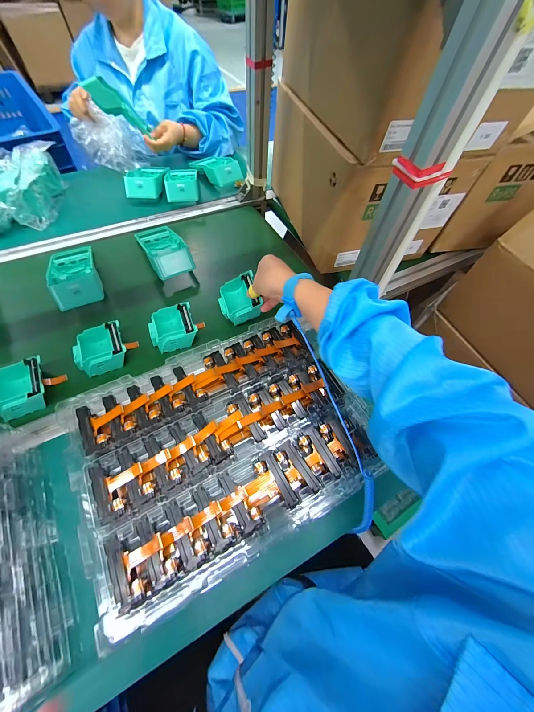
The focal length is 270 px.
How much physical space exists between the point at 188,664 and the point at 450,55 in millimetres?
842

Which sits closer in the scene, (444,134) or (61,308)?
(444,134)

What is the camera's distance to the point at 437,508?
0.673 feet

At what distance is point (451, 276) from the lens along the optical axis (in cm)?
92.9

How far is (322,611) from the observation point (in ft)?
0.841

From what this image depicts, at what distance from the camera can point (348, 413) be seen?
39.9 cm

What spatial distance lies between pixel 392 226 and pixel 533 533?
38.5 centimetres

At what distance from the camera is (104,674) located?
0.935 ft

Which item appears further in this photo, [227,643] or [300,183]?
[300,183]

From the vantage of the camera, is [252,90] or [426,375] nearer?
[426,375]

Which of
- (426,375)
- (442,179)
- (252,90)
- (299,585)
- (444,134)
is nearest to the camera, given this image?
(426,375)

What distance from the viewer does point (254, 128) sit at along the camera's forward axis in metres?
0.635

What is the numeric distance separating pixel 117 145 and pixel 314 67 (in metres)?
0.594

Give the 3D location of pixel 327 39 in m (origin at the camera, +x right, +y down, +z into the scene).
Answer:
(0.104, -0.540, 0.460)

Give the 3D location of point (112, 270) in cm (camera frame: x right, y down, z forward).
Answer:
(-35.2, -19.6, 61.5)

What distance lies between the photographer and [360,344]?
0.287 meters

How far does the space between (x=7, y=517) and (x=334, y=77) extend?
0.786 metres

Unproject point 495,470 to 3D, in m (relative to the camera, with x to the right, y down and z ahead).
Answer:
(0.162, 0.081, 0.190)

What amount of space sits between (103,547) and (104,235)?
63.9cm

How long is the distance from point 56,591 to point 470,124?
0.705 metres

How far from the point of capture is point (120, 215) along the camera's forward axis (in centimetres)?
72.2

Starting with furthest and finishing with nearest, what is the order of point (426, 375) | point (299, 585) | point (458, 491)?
point (299, 585)
point (426, 375)
point (458, 491)

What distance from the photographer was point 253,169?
0.708 m
